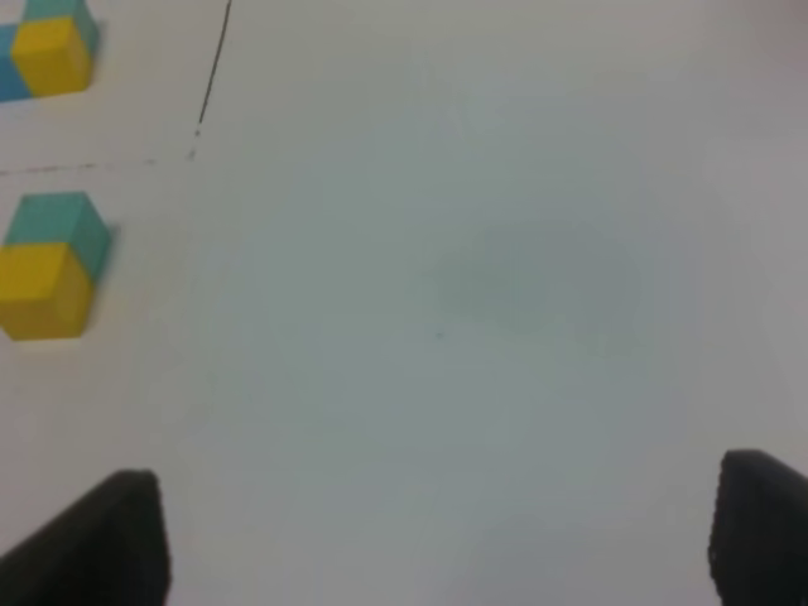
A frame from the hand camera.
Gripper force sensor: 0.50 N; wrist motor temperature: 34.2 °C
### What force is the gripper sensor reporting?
The gripper force sensor reports 0.50 N.

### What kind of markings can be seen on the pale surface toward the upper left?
There are thin, dark, broken lines on it, along with a few small specks.

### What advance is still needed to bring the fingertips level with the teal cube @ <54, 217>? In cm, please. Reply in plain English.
Along the gripper's pointing direction, the teal cube @ <54, 217> lies ahead of the fingertips by 25.4 cm.

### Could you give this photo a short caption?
Colorful blocks on a pale tabletop

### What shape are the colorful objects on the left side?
They are box-shaped blocks with flat faces and straight edges.

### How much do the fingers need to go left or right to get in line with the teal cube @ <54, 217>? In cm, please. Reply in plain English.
Measured sideways from the fingers, the position of the teal cube @ <54, 217> is 16.8 cm left.

